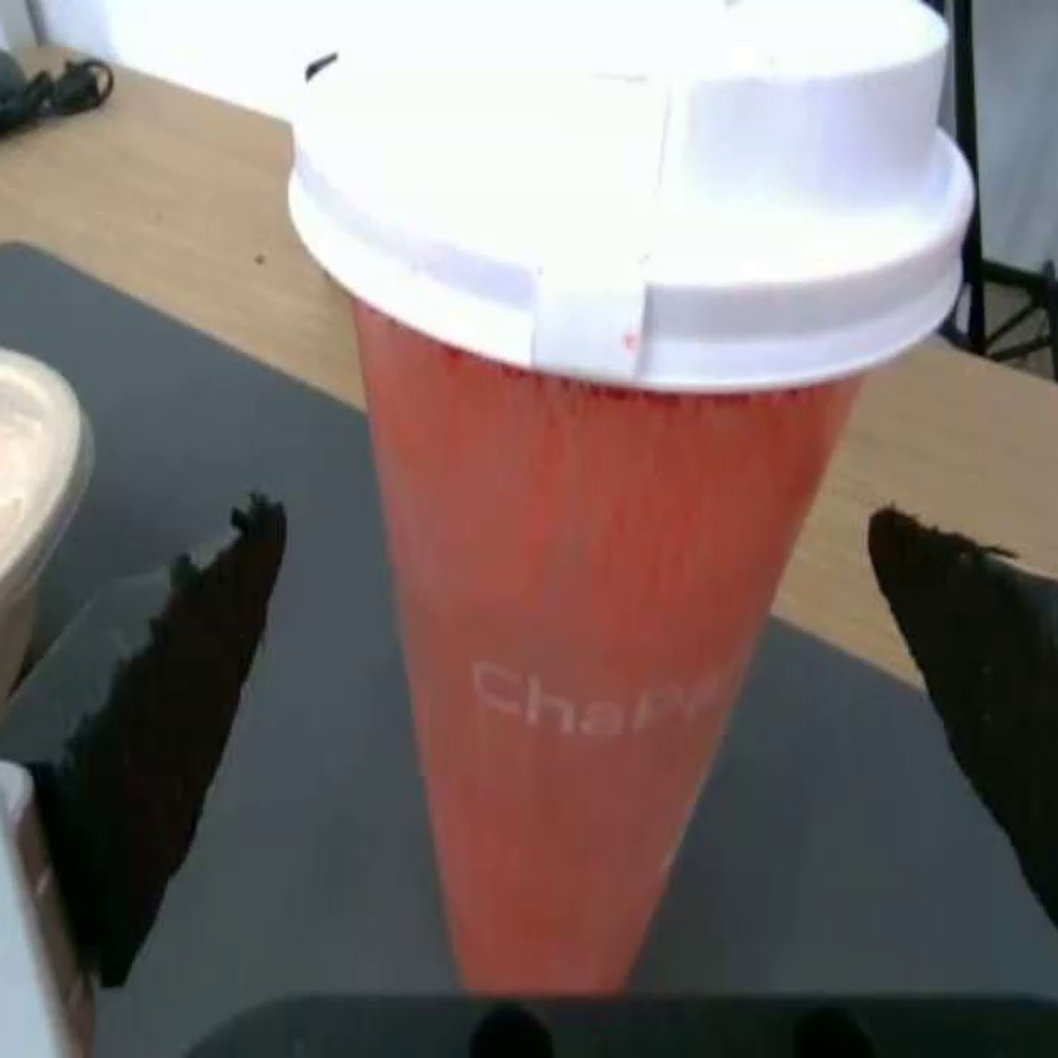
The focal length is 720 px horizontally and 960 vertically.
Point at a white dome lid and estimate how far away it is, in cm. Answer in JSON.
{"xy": [713, 200], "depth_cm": 7.2}
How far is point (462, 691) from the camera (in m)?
0.12
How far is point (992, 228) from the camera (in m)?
2.36
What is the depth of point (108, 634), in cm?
8.5
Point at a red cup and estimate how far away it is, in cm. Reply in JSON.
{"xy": [591, 538], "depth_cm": 8.5}
